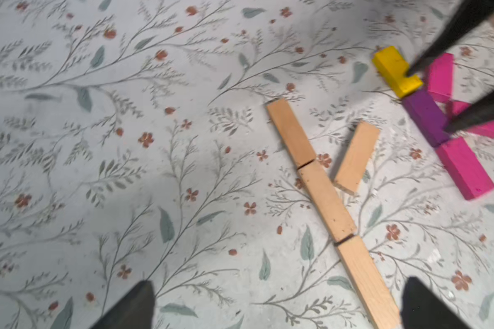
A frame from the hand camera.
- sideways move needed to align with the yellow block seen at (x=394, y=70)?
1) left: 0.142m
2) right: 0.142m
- 2
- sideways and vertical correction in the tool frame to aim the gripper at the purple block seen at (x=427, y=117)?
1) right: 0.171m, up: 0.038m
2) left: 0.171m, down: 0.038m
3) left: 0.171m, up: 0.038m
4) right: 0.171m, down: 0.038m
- 4
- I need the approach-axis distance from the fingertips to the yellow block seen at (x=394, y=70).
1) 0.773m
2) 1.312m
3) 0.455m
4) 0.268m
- 4
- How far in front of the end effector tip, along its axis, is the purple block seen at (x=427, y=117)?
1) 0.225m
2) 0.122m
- 1
